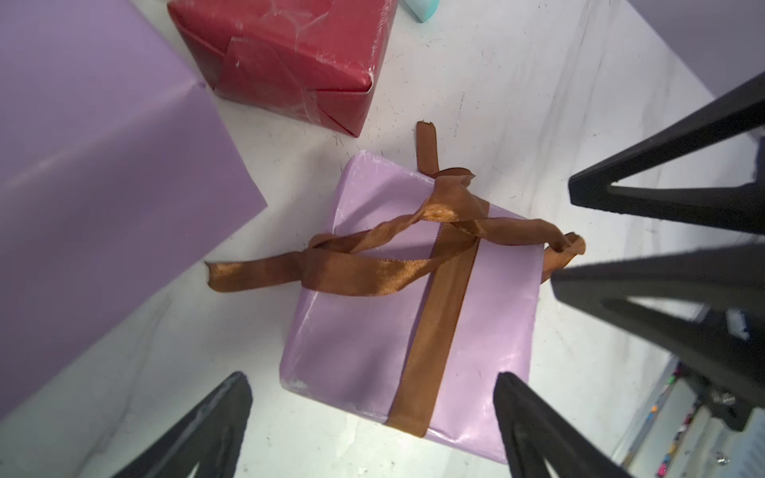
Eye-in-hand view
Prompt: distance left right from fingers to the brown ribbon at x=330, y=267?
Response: Roughly 24 millimetres to the left for the brown ribbon at x=330, y=267.

